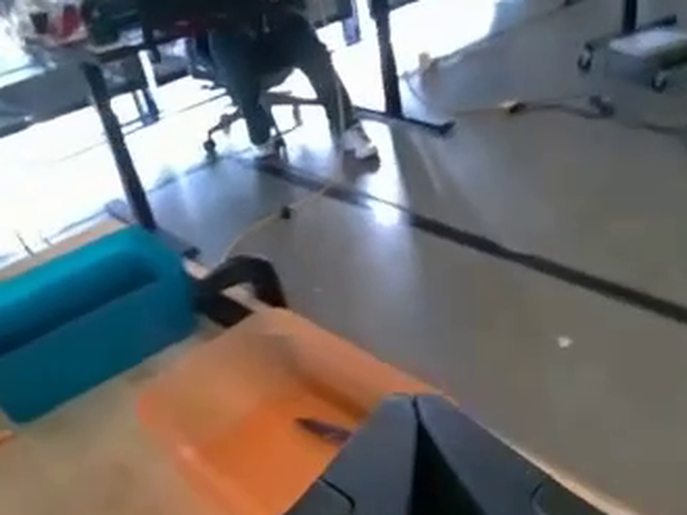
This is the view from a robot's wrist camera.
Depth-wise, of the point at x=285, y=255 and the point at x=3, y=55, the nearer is the point at x=285, y=255.
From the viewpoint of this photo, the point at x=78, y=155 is 368 cm away.
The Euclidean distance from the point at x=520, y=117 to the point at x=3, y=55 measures 253 cm.
